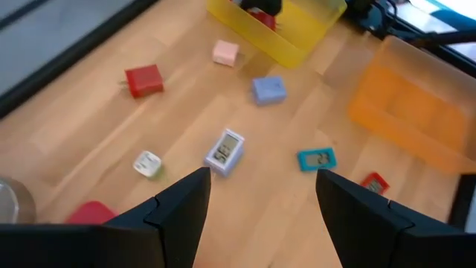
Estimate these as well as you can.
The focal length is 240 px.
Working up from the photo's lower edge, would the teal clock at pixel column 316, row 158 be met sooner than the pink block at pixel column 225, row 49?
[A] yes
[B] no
A
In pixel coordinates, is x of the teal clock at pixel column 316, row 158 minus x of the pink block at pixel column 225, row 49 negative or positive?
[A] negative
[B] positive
B
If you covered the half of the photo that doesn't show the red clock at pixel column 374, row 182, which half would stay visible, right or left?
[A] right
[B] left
A
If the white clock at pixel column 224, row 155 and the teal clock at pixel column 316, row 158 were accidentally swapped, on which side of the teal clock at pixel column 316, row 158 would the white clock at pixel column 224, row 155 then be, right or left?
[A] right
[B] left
A
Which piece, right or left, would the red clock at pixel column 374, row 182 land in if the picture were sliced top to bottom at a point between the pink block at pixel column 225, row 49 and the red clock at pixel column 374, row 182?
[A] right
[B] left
A
